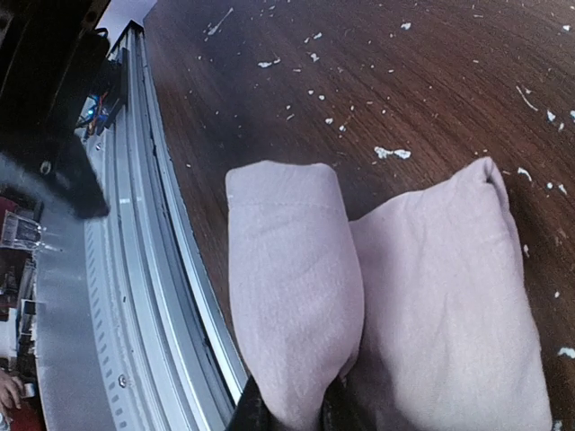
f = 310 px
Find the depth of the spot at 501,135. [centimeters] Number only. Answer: 8.3
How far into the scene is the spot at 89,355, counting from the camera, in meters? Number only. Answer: 0.228
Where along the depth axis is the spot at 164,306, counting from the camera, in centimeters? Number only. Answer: 16.8
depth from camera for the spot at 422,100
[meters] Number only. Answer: 0.104
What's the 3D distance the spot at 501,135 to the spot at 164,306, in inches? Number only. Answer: 7.4
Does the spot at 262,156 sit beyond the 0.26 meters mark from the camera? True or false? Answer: False.
